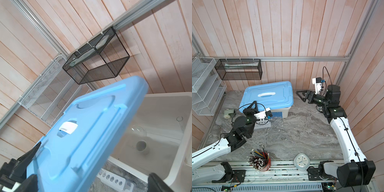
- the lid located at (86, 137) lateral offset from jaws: 0.3 inches left
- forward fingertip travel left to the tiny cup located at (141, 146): 12.1 inches
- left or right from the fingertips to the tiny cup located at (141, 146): right
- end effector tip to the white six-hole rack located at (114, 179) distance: 16.8 inches
